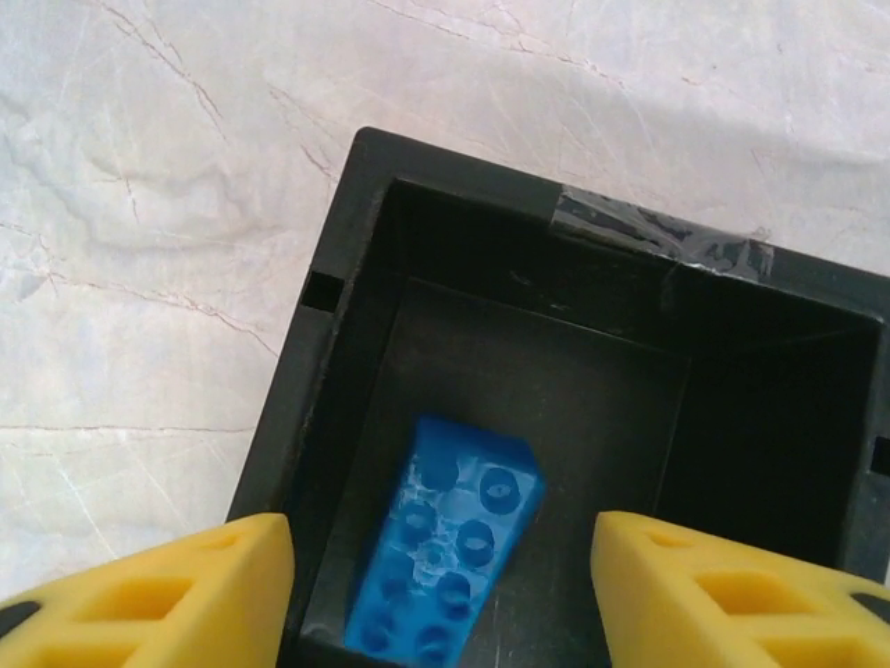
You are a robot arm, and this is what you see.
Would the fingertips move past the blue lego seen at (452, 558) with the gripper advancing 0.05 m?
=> yes
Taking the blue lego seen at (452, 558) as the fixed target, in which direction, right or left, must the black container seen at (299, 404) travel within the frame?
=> right
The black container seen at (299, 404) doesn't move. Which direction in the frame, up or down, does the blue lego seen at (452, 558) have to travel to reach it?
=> up
